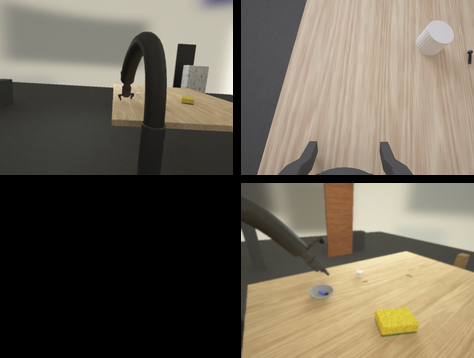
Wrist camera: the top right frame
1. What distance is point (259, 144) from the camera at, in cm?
The camera is 71 cm from point (259, 144).
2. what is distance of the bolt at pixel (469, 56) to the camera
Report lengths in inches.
About 9 in.
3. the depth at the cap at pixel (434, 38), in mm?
Its depth is about 184 mm.
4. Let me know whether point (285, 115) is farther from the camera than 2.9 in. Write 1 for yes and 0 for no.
1
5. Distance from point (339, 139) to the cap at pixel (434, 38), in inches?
7 in or so.
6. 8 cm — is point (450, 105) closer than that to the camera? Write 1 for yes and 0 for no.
0
